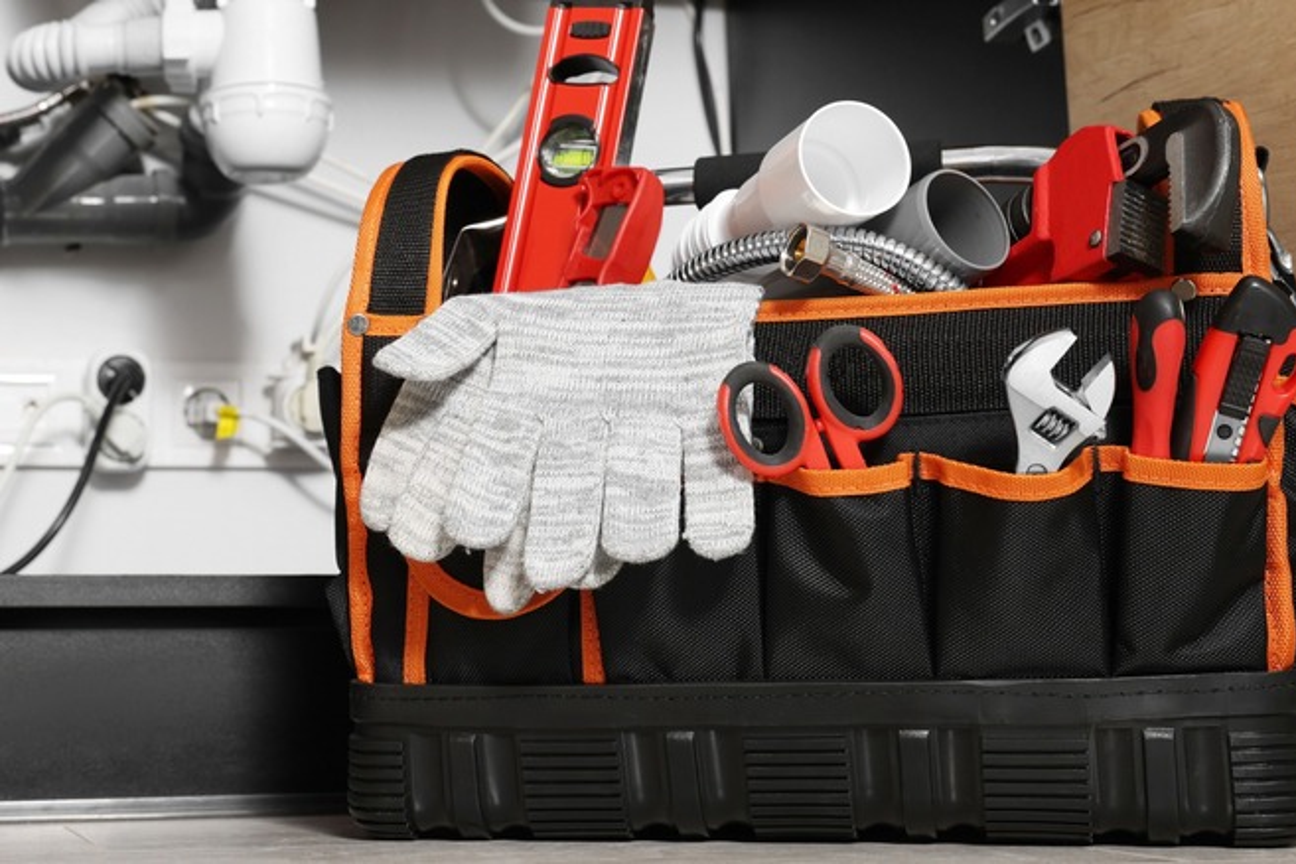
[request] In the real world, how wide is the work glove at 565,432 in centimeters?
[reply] 13 cm or so.
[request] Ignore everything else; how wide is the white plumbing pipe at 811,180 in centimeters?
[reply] 5 cm
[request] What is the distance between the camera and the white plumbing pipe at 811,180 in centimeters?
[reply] Estimated at 114 cm.
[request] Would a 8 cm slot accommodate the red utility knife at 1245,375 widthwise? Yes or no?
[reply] yes
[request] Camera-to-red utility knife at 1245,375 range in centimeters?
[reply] Its depth is about 100 cm.
